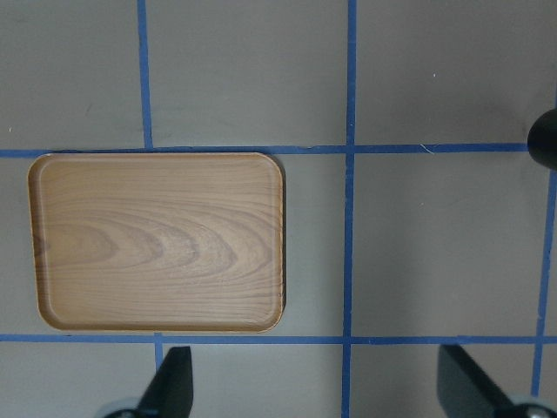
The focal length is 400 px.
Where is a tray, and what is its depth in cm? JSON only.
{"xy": [151, 241], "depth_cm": 50.4}
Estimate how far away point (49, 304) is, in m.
0.517
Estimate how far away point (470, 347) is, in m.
0.513
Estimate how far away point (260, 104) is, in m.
0.480
